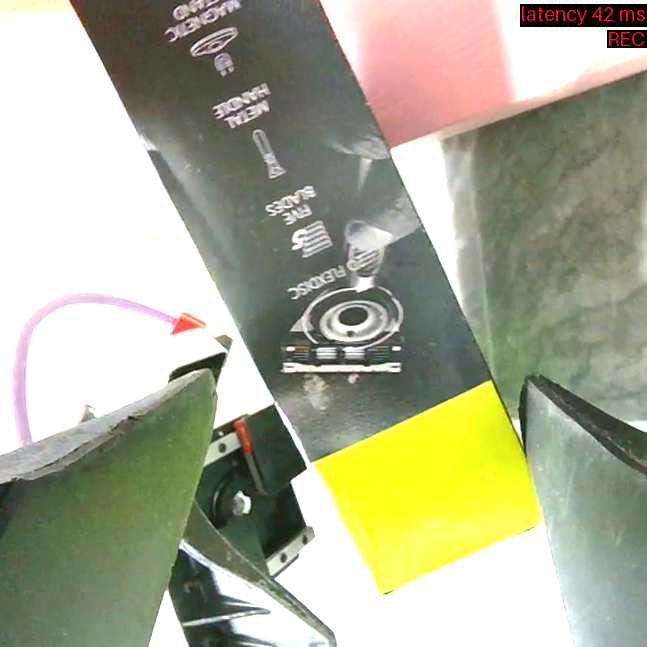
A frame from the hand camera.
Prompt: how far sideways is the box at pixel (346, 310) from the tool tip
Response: left by 0.4 cm

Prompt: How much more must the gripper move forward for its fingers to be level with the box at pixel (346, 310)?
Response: 0.7 cm

